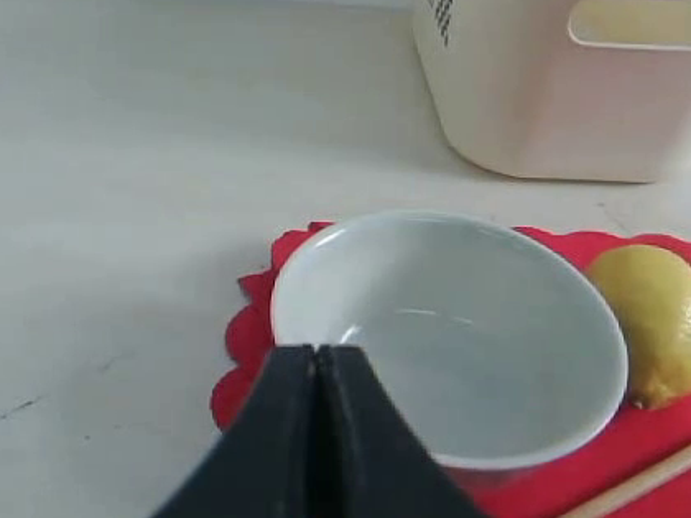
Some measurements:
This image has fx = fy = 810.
[INFO] the spot at pixel <219, 349> distance to camera: 34 centimetres
[INFO] distance camera to the spot at pixel <88, 120>: 47 centimetres
[INFO] nearest to cam (the spot at pixel <107, 255>|the spot at pixel <226, 448>): the spot at pixel <226, 448>
[INFO] viewer distance to the spot at pixel <229, 165>: 45 centimetres
[INFO] viewer distance to the spot at pixel <619, 27>: 53 centimetres
